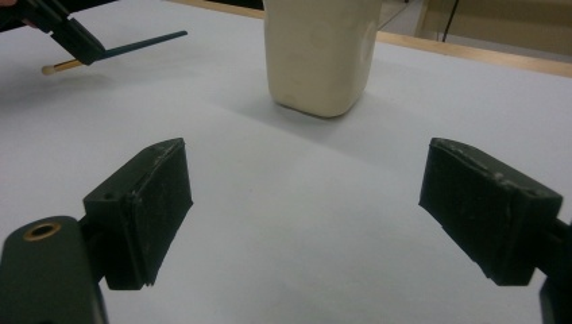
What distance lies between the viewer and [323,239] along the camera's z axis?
179 millimetres

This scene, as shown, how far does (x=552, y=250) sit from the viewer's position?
0.066 meters

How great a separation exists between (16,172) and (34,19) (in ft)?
0.463

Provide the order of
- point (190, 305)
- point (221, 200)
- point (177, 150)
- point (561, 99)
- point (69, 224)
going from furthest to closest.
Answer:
point (561, 99) → point (221, 200) → point (190, 305) → point (177, 150) → point (69, 224)

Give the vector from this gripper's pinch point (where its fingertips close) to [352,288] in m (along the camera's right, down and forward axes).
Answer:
(0.027, 0.061, 0.044)

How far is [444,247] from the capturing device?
0.172m

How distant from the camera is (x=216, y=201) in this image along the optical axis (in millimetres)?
203

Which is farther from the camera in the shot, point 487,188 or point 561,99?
point 561,99

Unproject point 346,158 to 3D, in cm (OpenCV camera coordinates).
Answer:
(4.8, -0.2, 23.2)

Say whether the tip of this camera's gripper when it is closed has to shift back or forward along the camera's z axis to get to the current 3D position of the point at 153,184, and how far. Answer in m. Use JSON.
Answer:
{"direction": "back", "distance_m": 0.037}

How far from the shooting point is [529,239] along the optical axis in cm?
6.9

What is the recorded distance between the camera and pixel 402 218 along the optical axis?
0.620 feet

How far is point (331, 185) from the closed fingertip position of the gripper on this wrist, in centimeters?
10.2

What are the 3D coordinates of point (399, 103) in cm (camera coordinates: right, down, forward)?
(11.3, -5.8, 29.0)

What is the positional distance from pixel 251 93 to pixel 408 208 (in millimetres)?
193

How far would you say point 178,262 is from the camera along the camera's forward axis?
6.72 inches

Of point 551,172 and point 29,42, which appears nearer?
point 551,172

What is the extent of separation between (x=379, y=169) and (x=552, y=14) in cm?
145.6

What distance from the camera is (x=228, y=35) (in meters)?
0.433

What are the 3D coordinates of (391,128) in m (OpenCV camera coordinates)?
(0.094, -0.029, 0.258)

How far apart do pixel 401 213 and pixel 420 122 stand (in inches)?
4.42

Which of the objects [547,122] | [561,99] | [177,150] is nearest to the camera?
[177,150]

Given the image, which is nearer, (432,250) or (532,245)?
(532,245)

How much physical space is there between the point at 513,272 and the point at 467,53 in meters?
0.435

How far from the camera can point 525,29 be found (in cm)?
120.4

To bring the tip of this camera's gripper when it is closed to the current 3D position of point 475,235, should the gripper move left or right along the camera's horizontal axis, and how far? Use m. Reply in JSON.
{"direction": "right", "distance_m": 0.044}

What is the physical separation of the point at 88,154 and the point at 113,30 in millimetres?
309
